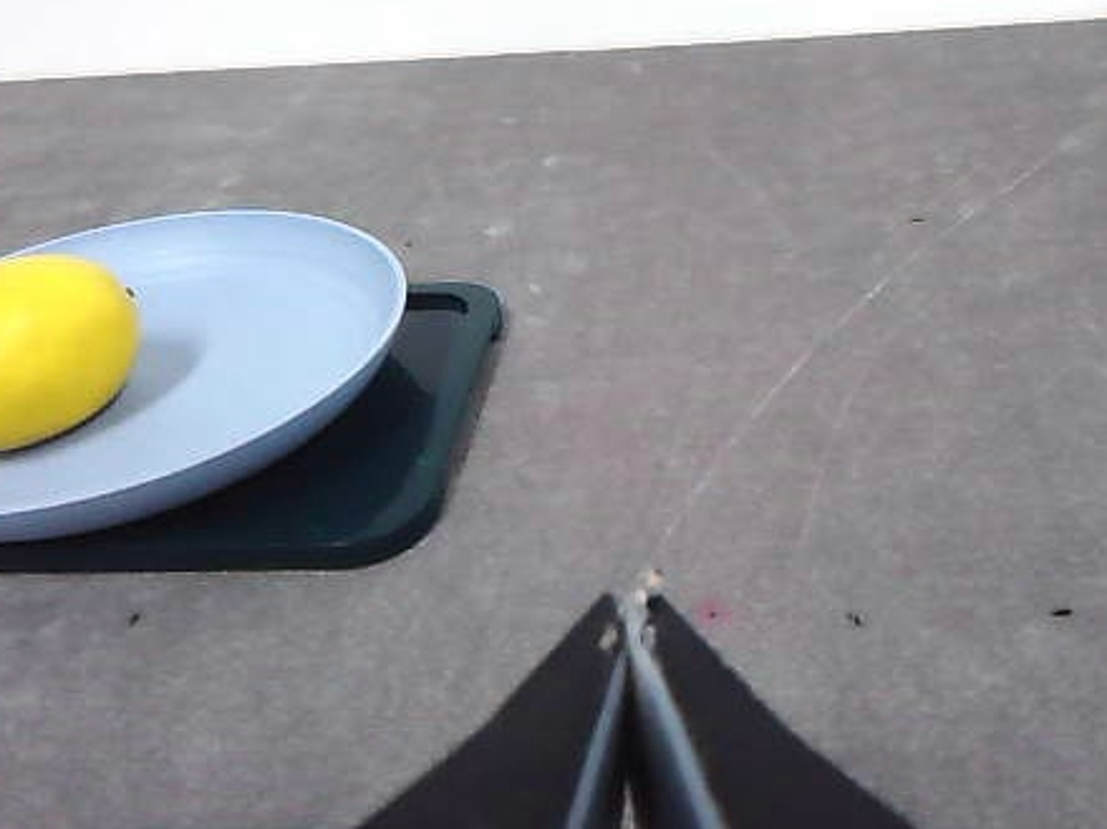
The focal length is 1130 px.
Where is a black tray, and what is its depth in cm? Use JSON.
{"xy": [349, 497], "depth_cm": 34.7}
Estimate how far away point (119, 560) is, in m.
0.333
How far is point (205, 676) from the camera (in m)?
0.298
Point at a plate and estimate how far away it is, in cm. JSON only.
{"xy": [271, 308], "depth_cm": 43.5}
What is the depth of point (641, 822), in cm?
11.9
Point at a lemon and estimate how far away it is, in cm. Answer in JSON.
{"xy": [18, 346], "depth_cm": 34.6}
